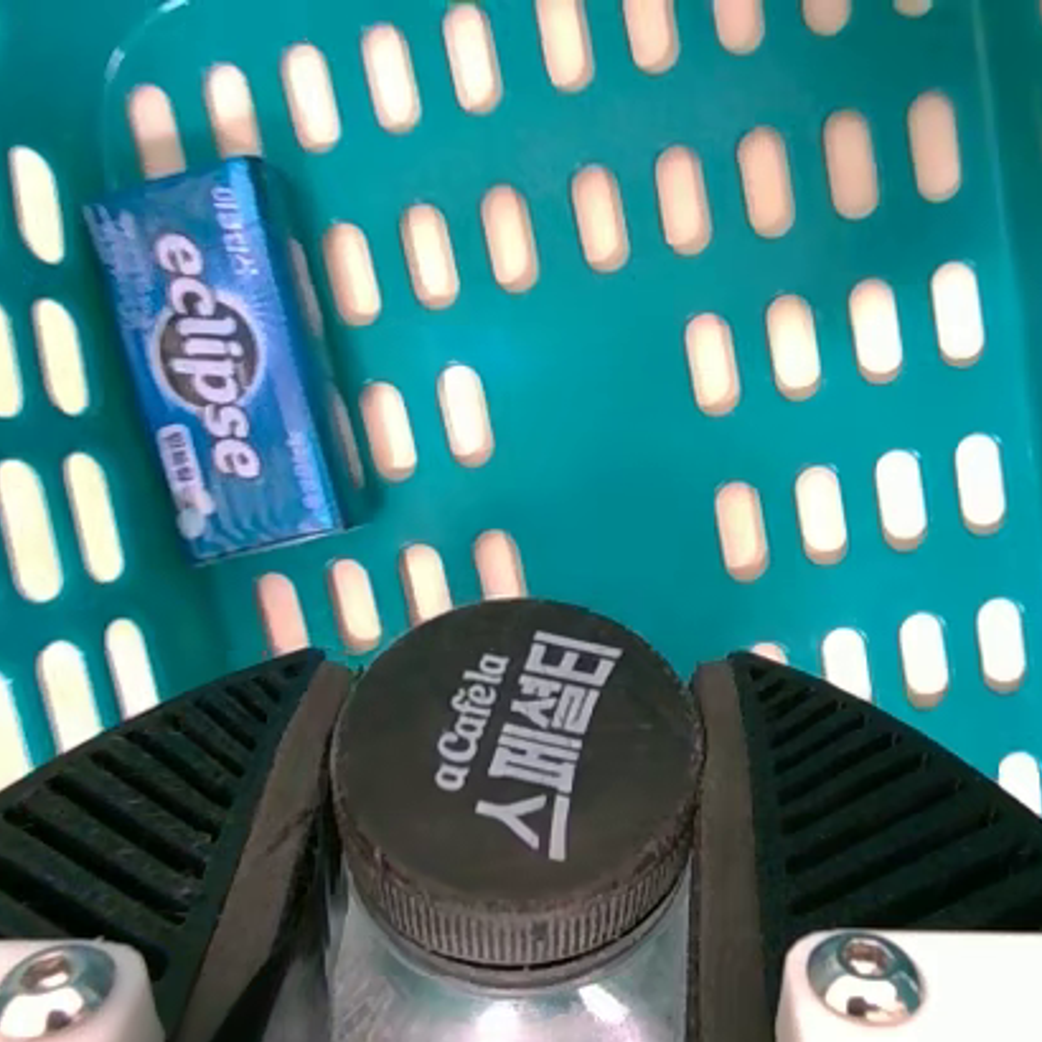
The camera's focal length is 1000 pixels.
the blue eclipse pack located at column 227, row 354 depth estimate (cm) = 20.0
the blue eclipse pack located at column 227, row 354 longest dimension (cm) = 7.5
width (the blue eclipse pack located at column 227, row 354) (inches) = 1.5
